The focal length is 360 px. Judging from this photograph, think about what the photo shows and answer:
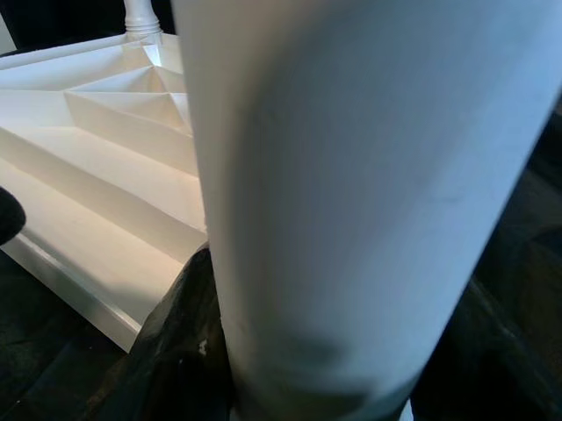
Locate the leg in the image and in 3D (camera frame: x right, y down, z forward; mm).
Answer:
(351, 174), at (9, -4, 45)

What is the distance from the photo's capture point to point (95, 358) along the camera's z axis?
0.14 metres

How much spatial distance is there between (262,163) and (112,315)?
0.12 m

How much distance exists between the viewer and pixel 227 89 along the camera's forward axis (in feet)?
0.15

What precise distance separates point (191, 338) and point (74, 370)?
0.370 ft

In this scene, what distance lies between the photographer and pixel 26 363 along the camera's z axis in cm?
14.0

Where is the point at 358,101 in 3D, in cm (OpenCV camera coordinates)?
(0.9, -1.2, 4.1)

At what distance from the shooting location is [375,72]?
39mm

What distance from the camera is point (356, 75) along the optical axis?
0.131ft

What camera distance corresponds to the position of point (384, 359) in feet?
0.17

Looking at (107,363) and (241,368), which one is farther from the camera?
(107,363)

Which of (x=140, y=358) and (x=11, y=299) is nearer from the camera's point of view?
(x=140, y=358)

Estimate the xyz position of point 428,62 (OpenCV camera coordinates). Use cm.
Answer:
(1.6, -1.6, 3.9)

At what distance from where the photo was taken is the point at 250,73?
4.2cm

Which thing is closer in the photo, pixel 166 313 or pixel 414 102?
pixel 414 102

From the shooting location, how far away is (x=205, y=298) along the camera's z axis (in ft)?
0.21
